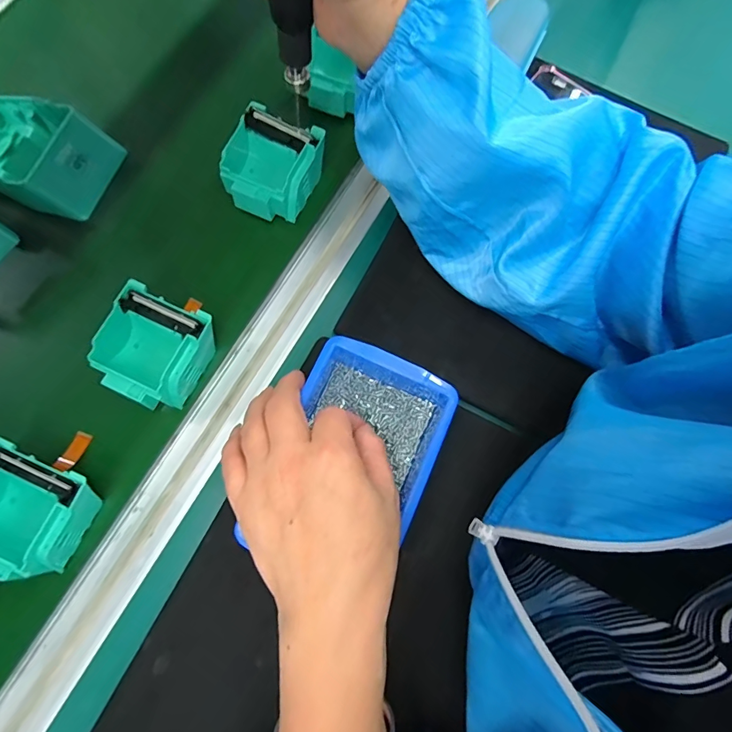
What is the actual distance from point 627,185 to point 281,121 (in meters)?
0.275

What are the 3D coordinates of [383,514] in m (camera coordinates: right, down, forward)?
(0.010, 0.082, 0.233)

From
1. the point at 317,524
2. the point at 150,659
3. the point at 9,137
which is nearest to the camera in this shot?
the point at 317,524

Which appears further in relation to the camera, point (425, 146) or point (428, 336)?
point (428, 336)

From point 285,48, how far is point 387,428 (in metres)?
0.270

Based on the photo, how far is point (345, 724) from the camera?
0.669 feet

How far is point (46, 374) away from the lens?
40.7 cm

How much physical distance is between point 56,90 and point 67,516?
557mm

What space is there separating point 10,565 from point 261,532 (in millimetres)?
188

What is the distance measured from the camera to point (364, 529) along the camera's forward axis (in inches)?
8.65

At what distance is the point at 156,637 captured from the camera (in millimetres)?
293

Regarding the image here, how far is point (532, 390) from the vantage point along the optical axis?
34.2cm

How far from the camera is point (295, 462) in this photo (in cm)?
23.4

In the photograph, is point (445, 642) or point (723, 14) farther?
point (723, 14)

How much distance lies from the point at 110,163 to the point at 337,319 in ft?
0.783

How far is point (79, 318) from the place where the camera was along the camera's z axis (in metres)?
0.423

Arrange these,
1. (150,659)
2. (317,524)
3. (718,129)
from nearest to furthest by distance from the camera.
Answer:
(317,524) < (150,659) < (718,129)

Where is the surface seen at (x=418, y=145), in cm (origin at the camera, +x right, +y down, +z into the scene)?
(3.1, -13.1, 25.1)

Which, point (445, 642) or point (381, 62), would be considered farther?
point (445, 642)

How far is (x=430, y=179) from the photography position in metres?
0.263

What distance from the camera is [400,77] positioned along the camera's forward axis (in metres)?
0.242

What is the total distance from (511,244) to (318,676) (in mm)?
275

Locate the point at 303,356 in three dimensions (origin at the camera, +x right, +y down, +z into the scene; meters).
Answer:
(-0.051, -0.008, 0.345)
